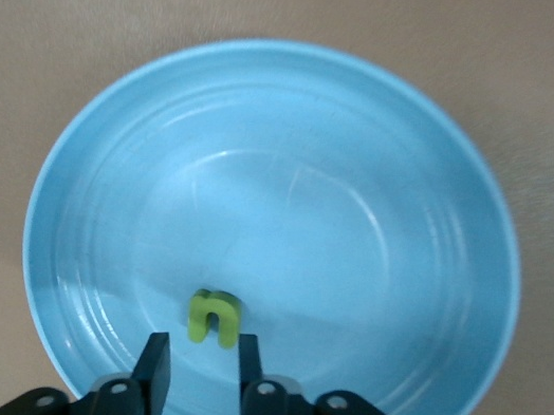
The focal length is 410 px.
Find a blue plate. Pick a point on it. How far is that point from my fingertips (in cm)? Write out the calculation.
Where the fingertips would meet: pixel (201, 372), depth ≈ 16.4 cm
Blue plate: pixel (393, 278), depth ≈ 17.4 cm
Forward = object depth - fingertip depth = 17.4 - 16.4 = 1.0 cm
Right of the fingertips ≈ 8.1 cm
Down from the fingertips ≈ -3.6 cm
Distance = sqrt(forward^2 + right^2 + down^2) = sqrt(1.0^2 + 8.1^2 + (-3.6)^2) = 8.9 cm
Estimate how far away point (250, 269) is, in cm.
18.5
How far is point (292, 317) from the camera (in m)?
0.188
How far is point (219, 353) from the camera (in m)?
0.199
